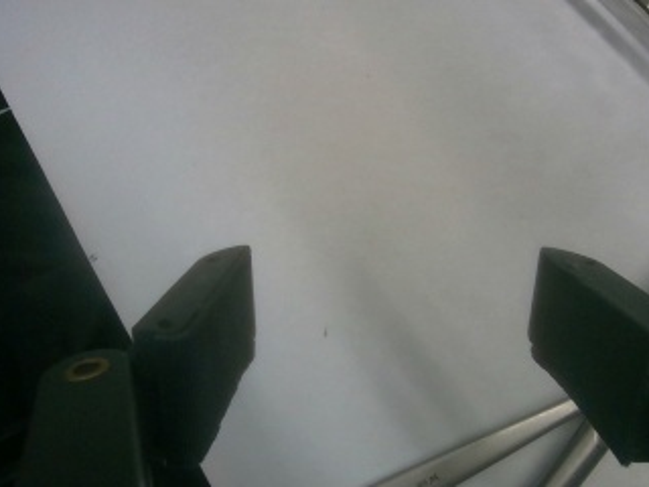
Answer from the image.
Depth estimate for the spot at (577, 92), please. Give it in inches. Estimated at 7.4in.
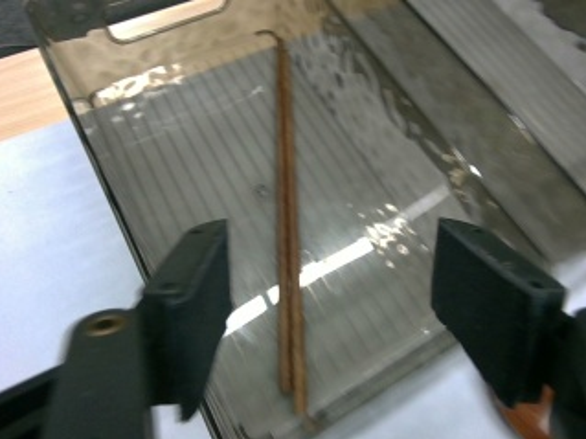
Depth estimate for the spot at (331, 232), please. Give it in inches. Estimated at 9.8in.
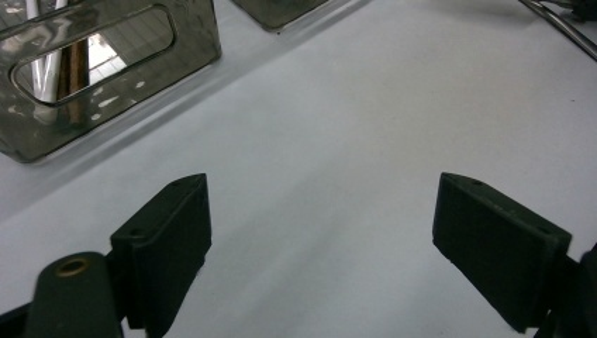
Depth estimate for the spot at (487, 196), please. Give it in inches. Estimated at 3.1in.
